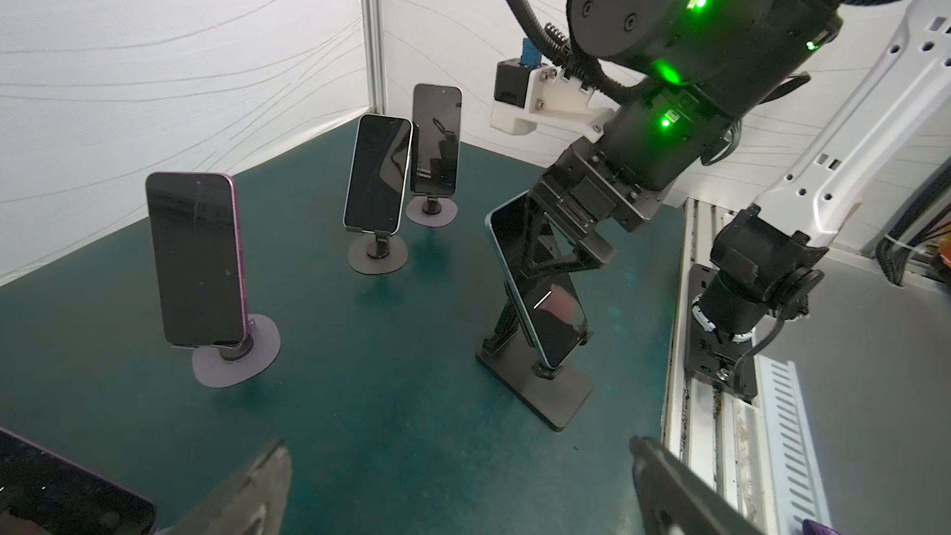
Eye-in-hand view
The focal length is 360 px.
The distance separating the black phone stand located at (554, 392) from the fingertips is 30 centimeters.
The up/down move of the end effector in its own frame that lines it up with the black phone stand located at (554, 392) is 20 centimeters down.
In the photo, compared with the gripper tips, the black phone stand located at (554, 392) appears higher.
